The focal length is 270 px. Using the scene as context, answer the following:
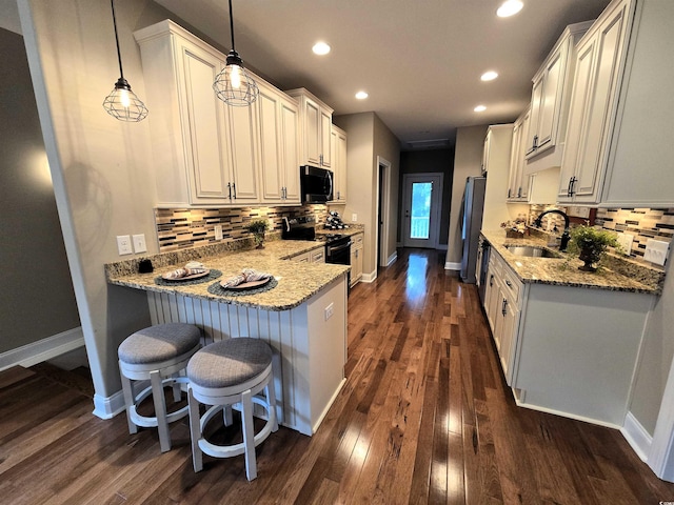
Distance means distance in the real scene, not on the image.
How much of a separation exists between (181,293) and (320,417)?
46.7 inches

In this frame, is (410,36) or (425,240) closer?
(410,36)

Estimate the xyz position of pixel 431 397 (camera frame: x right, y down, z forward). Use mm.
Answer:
(708, 1087, 2029)

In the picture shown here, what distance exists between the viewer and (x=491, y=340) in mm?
2848

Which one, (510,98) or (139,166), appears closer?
(139,166)

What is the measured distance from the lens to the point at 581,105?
5.96 ft

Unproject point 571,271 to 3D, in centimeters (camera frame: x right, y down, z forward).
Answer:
(163, 14, 188)

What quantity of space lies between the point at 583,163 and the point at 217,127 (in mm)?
2624

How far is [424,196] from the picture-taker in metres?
8.02

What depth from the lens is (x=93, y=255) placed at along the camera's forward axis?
5.53 feet

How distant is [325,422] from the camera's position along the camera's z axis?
1785mm

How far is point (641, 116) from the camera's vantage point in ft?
4.64

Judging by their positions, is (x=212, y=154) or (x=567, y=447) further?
(x=212, y=154)

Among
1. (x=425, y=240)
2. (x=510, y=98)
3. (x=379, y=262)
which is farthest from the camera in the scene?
(x=425, y=240)

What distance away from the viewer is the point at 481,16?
6.78 ft

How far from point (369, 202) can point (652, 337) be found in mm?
3650

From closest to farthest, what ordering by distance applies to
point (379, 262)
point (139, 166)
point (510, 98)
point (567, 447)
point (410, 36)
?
point (567, 447) < point (139, 166) < point (410, 36) < point (510, 98) < point (379, 262)

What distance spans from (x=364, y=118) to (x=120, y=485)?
486 centimetres

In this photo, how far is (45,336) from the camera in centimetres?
257

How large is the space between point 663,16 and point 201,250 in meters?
3.19

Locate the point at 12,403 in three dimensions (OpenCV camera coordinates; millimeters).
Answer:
(-2318, 1078, 1928)

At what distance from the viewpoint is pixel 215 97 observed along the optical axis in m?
2.12

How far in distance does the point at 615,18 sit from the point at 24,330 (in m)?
4.90
